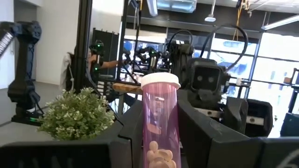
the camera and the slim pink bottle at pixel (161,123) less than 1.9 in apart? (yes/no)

No

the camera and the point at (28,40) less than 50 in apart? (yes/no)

Yes

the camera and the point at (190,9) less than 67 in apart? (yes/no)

No

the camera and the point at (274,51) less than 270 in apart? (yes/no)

Yes

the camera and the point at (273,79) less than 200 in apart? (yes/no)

Yes

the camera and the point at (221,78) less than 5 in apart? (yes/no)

No

